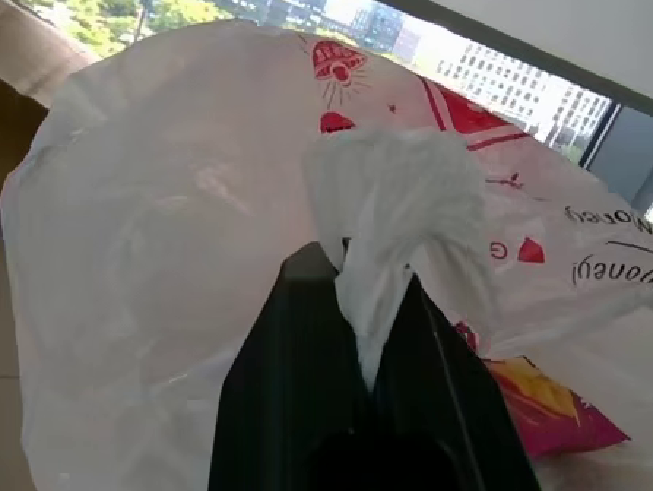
1. does the spot at (335, 60) sit further than 4.6 inches away from the lens
(yes/no)
yes
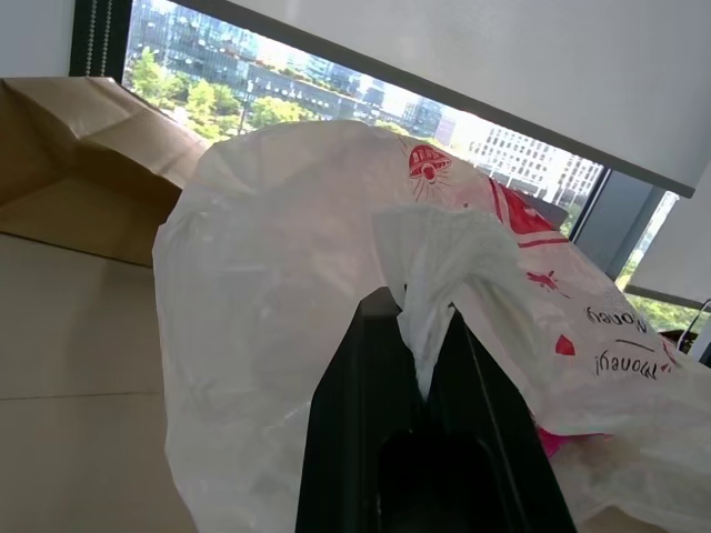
2. does the spot at (103, 258) sit further than 6 inches away from the lens
(yes/no)
yes
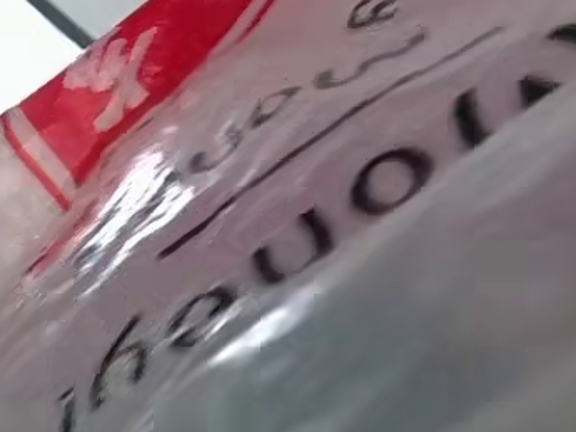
3. does the spot at (466, 289) sit further than 0.93 inches away from the lens
(yes/no)
yes
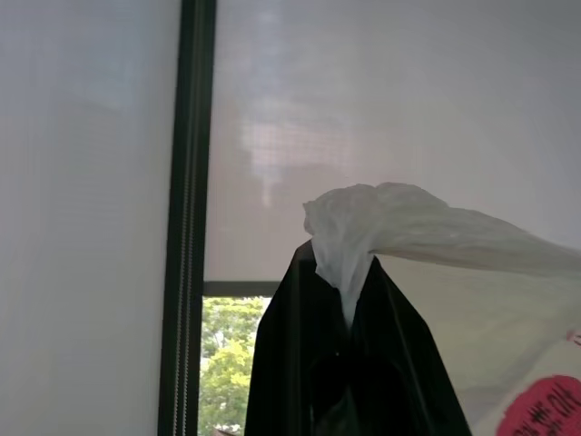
4. does the spot at (194, 345) sit further than 11 inches away from the lens
(yes/no)
yes
